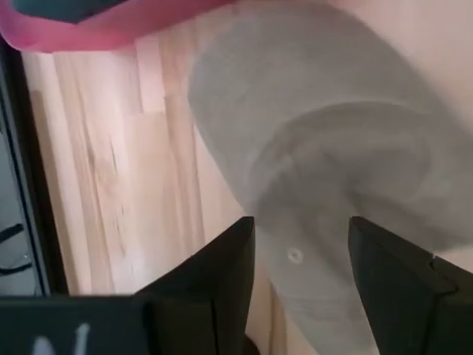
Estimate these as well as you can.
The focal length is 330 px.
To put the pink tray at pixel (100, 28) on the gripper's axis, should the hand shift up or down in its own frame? To aim directly at the pink tray at pixel (100, 28), the end effector must shift, in its own frame, up.
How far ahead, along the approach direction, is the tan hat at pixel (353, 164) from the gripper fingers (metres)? In the gripper's forward direction, the gap from the tips to the tan hat at pixel (353, 164) measures 0.070 metres.
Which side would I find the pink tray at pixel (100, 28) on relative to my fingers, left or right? Measured against the claw, the pink tray at pixel (100, 28) lies left.
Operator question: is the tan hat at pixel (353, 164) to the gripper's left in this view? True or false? false
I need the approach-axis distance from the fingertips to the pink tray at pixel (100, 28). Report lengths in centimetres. Along the gripper's pointing direction, the pink tray at pixel (100, 28) lies ahead of the fingertips by 13.7 centimetres.
